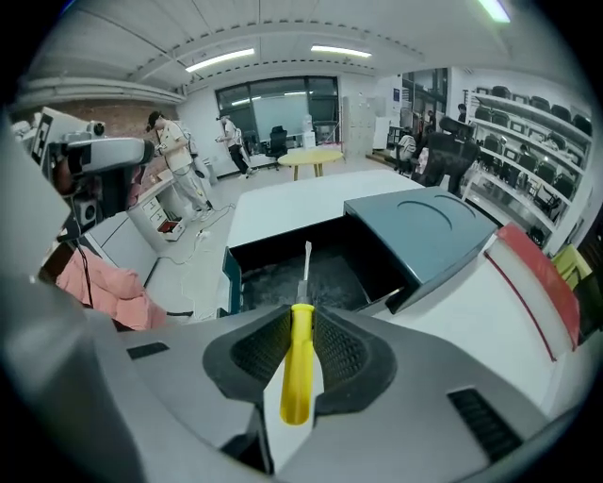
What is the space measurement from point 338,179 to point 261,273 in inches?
16.62

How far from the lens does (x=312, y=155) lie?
47.82 inches

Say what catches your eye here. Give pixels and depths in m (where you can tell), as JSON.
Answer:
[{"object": "open box", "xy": [231, 277], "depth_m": 0.167}, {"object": "screwdriver", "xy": [297, 376]}]

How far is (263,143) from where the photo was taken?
3823 millimetres

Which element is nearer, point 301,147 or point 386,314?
point 386,314

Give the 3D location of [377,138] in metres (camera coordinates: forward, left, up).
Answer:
(3.603, -2.291, 3.051)

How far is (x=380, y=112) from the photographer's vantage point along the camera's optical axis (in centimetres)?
314.6

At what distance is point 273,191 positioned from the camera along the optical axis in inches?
17.46

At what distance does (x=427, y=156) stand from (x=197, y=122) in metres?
5.18

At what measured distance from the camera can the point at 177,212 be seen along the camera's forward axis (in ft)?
6.89

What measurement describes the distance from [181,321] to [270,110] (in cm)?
496.9

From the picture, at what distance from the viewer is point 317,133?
12.714 feet

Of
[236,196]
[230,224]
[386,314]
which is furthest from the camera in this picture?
[236,196]

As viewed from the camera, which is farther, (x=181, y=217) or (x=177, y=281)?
(x=181, y=217)

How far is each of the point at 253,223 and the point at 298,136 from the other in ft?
15.42

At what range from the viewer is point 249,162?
357.5cm

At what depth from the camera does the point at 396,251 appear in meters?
0.12

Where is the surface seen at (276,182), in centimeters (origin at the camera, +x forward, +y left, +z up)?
(289.7, 55.9, 116.0)
